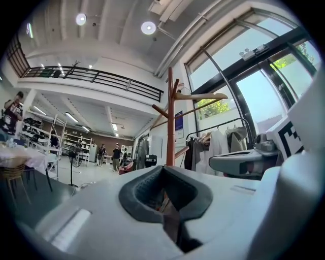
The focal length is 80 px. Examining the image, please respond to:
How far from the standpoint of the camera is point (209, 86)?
142.6 centimetres

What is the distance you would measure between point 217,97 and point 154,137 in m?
2.265

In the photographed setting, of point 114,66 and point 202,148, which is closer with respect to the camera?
point 202,148

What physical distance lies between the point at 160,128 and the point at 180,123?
3.232 feet

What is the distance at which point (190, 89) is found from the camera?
75.84 inches

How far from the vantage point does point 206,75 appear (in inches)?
63.39

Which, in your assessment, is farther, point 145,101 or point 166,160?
point 145,101

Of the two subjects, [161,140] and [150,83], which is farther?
[150,83]

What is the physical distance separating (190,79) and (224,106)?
1.447 metres

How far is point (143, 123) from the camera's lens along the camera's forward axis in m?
3.860

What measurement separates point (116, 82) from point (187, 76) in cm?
238.9

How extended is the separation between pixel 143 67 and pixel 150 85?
1254mm

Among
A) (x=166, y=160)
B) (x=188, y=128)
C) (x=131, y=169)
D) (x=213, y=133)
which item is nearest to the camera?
(x=166, y=160)

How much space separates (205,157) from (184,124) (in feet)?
2.656

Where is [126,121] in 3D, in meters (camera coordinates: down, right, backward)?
(-0.399, -1.769, -3.556)

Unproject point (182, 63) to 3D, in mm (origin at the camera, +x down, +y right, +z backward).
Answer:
(-2580, 789, -2364)

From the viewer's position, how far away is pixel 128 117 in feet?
10.453

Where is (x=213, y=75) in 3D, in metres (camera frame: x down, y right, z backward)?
(-1.322, 1.246, -1.422)

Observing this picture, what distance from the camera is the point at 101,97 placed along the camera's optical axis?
5.438 feet

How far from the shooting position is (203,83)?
5.189ft

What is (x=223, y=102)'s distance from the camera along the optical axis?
123.6 centimetres

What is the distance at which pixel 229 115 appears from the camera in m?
1.094

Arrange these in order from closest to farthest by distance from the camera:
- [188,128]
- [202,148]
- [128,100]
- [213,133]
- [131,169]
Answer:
[213,133]
[202,148]
[188,128]
[128,100]
[131,169]
